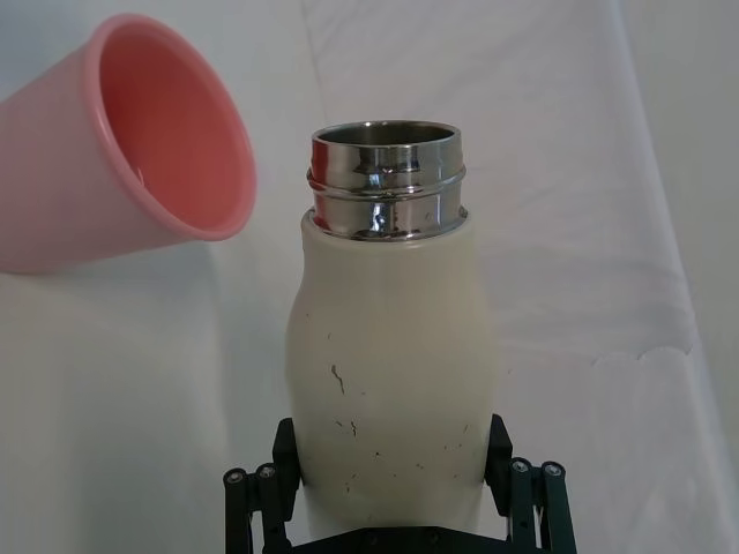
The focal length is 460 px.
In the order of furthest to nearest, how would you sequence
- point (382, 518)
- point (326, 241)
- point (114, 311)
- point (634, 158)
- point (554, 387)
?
point (554, 387)
point (634, 158)
point (114, 311)
point (382, 518)
point (326, 241)

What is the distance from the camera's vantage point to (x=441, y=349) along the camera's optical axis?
0.387 ft

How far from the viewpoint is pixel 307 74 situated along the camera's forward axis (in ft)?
1.512

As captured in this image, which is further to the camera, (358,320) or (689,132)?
(689,132)

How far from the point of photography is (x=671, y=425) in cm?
39.1

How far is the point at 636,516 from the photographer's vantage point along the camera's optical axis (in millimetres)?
403

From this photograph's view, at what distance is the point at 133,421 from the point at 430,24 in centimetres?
41.8

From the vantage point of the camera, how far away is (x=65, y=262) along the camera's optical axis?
14.9 cm

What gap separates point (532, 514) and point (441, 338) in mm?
65

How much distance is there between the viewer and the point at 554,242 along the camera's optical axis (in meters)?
0.418

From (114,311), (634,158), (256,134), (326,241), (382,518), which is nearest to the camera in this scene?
(326,241)

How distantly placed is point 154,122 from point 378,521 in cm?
15.5

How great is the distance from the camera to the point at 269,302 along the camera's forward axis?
12.06 inches

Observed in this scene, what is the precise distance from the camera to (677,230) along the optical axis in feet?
1.314

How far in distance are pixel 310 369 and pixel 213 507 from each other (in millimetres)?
137

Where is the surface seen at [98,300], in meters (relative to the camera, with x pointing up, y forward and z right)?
(-0.007, 0.185, -0.112)

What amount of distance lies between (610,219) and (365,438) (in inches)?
14.25

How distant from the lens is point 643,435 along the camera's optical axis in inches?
15.71

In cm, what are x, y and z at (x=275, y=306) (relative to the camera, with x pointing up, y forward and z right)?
(-1.5, 31.3, -6.7)

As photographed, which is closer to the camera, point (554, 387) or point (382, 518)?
point (382, 518)

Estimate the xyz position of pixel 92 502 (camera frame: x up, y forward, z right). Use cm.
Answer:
(-7.9, 16.4, -10.1)

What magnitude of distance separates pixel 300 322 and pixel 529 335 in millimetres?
351

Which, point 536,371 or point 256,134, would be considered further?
point 536,371
